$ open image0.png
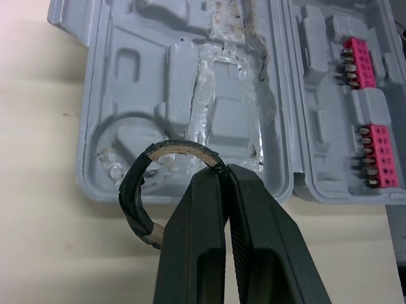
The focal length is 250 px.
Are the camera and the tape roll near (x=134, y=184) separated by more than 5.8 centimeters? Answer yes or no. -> yes
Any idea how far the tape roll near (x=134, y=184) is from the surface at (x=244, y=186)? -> 3.8 centimeters
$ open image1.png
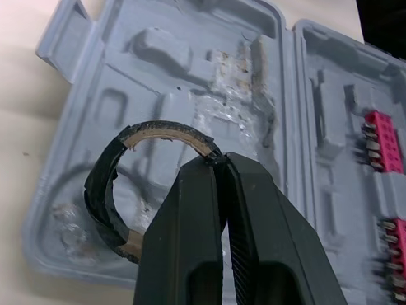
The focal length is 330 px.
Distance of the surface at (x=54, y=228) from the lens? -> 12.7 centimeters
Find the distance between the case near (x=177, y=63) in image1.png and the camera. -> 18.3 centimeters
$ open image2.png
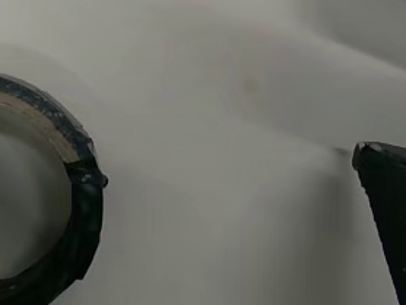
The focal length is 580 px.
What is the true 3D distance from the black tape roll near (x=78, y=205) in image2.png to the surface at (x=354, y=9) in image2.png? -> 6.1 centimeters
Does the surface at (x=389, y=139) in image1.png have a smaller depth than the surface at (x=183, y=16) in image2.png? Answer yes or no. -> no
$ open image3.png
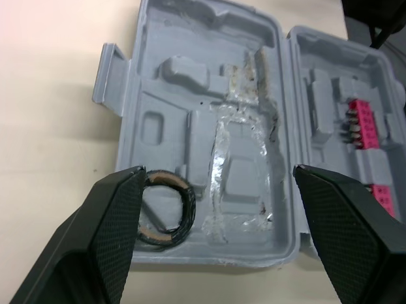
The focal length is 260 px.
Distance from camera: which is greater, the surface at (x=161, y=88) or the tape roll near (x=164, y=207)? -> the surface at (x=161, y=88)
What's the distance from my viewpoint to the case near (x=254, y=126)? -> 19.8 centimeters
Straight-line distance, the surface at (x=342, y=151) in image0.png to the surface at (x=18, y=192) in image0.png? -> 20.5 centimeters
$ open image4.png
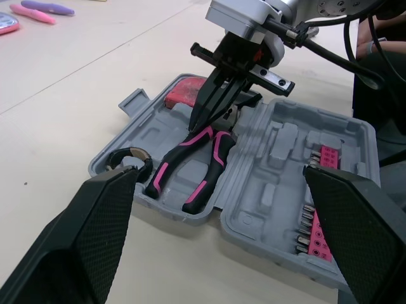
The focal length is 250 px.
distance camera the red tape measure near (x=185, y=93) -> 30.8 centimeters
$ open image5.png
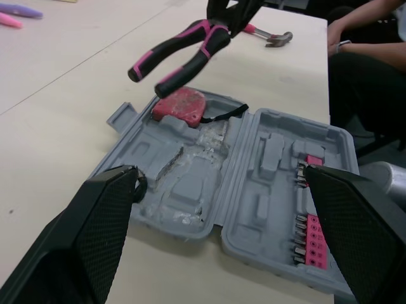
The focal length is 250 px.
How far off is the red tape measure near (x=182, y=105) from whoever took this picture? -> 30.9 centimeters
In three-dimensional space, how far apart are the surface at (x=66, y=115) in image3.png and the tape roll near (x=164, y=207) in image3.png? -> 8.6 centimeters
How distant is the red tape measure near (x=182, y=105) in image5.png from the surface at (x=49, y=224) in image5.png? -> 25.9 centimeters
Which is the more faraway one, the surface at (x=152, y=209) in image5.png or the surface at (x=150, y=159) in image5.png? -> the surface at (x=150, y=159) in image5.png
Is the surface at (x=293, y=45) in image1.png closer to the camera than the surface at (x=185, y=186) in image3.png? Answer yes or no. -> no
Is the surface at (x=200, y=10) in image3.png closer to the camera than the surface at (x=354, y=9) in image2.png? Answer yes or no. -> no
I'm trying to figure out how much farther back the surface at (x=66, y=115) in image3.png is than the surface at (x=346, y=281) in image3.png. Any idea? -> 9.4 centimeters
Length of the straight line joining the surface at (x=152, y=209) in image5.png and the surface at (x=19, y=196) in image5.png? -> 12.5 centimeters
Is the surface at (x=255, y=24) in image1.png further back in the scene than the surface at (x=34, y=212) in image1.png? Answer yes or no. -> yes
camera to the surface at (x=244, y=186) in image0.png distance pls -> 7.8 centimeters
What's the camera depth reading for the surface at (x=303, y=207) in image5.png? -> 22.5 centimeters
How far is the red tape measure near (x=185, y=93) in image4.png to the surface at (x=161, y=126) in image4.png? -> 5.7 centimeters
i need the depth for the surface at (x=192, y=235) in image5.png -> 19.3 centimeters
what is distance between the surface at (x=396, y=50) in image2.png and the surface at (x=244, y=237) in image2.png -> 4.4 centimeters
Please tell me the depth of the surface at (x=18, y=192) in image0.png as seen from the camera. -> 12.4 centimeters
